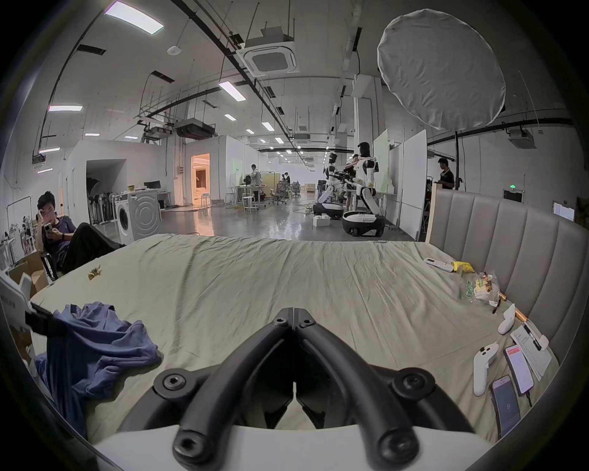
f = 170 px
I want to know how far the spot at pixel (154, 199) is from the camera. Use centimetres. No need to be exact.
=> Roughly 209 centimetres.
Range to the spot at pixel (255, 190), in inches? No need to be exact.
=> It's roughly 233 inches from the lens.
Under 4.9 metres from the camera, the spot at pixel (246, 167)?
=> No.
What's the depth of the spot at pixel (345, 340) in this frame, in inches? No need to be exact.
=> 13 inches from the camera.
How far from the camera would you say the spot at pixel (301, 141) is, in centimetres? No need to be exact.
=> Around 695 centimetres.
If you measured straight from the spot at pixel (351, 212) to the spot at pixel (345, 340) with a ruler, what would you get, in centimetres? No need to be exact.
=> Close to 285 centimetres.
